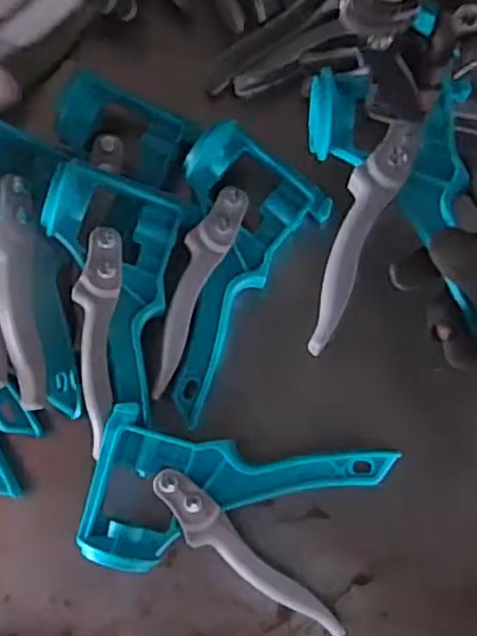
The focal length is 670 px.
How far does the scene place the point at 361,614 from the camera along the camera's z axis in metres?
0.361

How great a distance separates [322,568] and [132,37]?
365mm

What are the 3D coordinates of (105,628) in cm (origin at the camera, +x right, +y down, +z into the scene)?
(-7.6, 17.8, 37.0)

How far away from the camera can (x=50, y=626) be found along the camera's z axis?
0.372 metres

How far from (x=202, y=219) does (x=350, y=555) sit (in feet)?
0.692

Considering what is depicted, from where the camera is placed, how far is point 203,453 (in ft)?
1.191

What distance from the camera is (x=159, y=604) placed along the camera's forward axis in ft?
1.221

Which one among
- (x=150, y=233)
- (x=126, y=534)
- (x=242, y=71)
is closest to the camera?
(x=126, y=534)

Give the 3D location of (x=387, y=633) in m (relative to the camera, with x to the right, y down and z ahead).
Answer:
(0.083, 0.175, 0.359)

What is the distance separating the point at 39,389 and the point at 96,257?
81 millimetres

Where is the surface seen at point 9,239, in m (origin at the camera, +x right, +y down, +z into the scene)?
(-0.126, -0.043, 0.373)

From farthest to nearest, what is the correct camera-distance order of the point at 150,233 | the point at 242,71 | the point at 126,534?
the point at 242,71, the point at 150,233, the point at 126,534

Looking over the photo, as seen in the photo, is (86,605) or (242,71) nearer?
(86,605)

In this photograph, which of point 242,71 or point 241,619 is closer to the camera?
point 241,619

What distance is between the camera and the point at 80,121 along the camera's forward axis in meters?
0.414

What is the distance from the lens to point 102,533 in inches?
13.84

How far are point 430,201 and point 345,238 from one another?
50 mm

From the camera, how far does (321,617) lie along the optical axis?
35.0 cm

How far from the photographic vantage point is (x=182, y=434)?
1.247 feet

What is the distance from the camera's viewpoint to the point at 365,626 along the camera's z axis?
360 mm

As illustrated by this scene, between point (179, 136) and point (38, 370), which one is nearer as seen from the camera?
point (38, 370)

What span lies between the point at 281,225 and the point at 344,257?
0.250 feet

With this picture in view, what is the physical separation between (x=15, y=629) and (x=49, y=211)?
23.7cm
